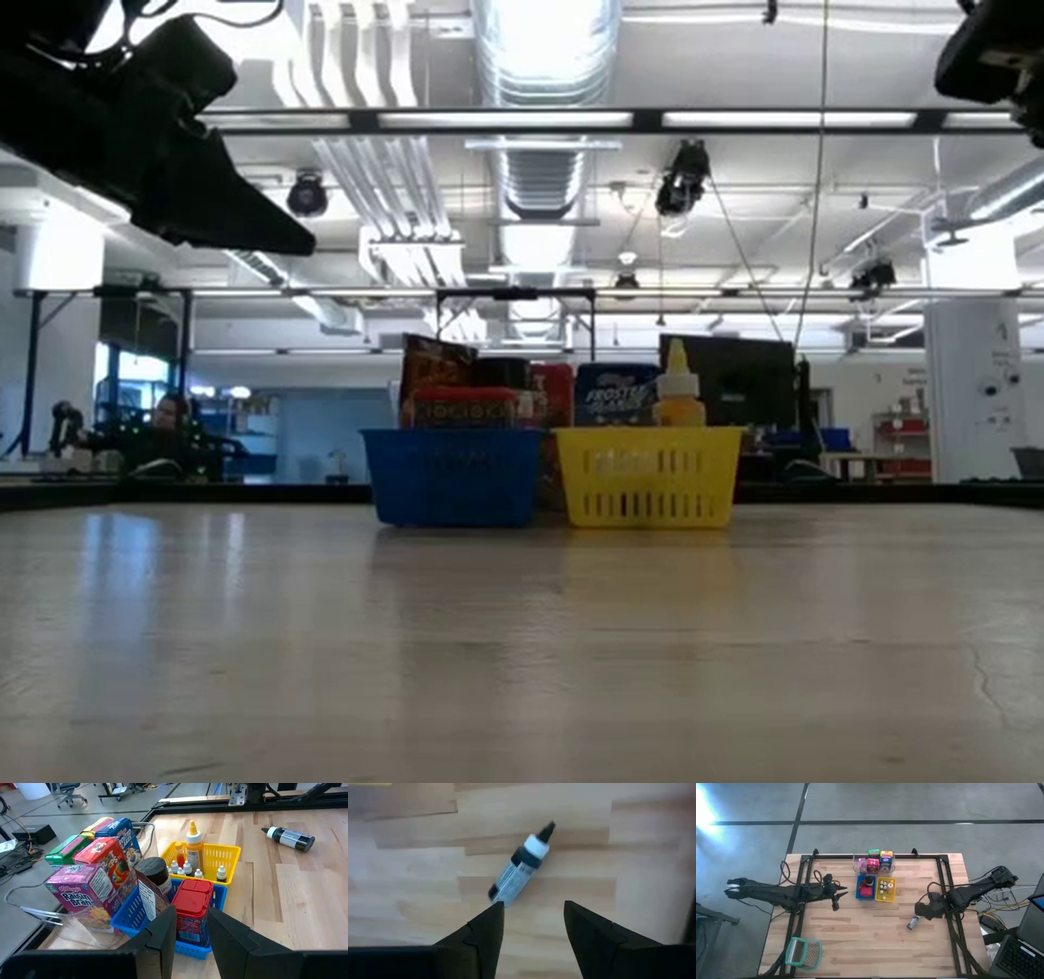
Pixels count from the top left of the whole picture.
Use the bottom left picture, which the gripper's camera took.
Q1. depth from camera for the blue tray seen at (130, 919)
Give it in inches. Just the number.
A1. 11.6

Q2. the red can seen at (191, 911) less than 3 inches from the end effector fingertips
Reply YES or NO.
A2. NO

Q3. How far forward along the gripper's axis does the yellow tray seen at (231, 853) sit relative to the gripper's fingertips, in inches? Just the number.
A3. 10.0

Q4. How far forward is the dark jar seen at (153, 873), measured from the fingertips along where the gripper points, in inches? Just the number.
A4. 5.3

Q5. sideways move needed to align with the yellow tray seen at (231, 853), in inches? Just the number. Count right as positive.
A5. +3.9

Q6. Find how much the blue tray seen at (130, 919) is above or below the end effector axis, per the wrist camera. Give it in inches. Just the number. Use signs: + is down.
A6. +4.1

